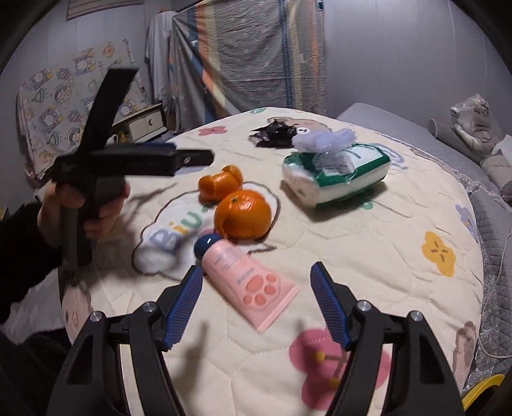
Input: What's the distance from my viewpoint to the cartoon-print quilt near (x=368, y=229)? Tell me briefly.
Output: I'd say 20.6 centimetres.
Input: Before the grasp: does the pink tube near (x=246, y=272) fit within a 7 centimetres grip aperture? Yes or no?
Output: yes
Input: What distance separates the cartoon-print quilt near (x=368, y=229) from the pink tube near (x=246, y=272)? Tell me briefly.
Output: Close to 15.2 centimetres.
